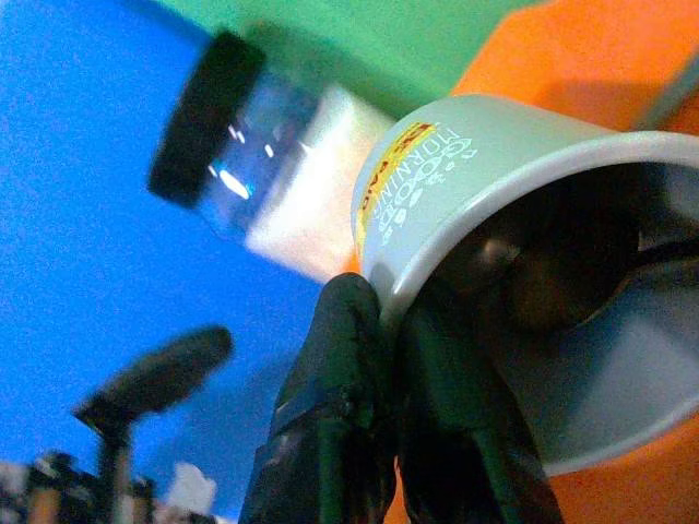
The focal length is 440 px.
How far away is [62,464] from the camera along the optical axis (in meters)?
0.205

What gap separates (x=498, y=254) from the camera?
14.2 cm

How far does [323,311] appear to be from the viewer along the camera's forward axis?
0.247ft

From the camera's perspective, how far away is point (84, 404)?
17.8 centimetres

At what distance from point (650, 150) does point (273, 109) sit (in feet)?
0.599

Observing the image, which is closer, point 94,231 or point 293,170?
point 293,170

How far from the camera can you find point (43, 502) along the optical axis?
7.48 inches

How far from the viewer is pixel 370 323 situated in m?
0.071

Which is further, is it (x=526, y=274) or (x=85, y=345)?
(x=85, y=345)

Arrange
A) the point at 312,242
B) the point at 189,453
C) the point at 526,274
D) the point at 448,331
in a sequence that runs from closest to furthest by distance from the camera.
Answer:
the point at 448,331 < the point at 526,274 < the point at 312,242 < the point at 189,453

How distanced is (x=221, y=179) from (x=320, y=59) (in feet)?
0.297

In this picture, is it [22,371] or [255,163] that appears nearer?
[255,163]

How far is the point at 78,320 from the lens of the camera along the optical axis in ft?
0.971

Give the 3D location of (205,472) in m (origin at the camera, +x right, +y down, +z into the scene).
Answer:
(-0.106, 0.159, 0.324)

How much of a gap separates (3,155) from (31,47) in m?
0.069

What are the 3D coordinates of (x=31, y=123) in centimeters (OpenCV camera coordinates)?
(-20.1, -8.4, 27.8)

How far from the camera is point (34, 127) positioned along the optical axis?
0.913ft

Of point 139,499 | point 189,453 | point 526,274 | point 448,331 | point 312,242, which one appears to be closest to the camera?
point 448,331

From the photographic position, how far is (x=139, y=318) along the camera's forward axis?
304mm

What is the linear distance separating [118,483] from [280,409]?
0.172 metres

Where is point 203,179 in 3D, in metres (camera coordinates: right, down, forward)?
(-0.077, -0.041, 0.232)

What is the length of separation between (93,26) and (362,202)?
0.841ft

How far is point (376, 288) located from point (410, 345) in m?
0.020
